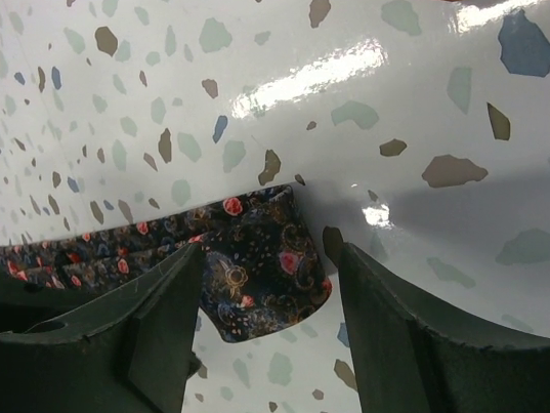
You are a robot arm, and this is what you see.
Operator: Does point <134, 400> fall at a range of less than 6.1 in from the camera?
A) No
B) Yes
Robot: B
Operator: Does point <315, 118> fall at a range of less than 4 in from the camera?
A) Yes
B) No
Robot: B
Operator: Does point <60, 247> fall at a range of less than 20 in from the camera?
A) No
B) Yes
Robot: B
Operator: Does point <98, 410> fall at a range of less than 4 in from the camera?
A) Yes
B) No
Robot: A
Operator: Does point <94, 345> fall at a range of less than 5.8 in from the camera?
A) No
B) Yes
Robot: B
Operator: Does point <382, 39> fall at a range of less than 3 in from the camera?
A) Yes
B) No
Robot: B
